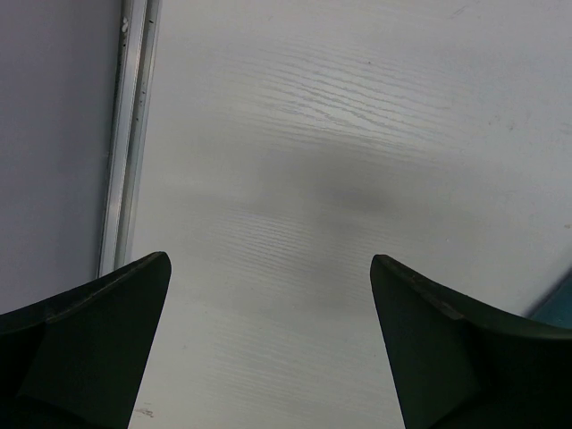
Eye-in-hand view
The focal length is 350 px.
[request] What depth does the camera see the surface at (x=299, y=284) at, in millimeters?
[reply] 260 mm
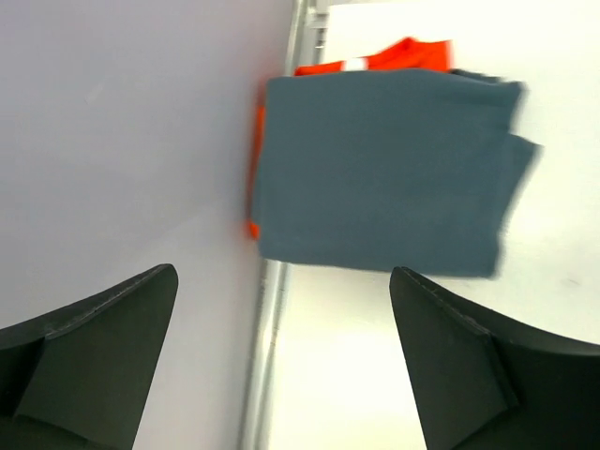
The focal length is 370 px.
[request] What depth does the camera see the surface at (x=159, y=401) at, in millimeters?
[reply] 340 mm
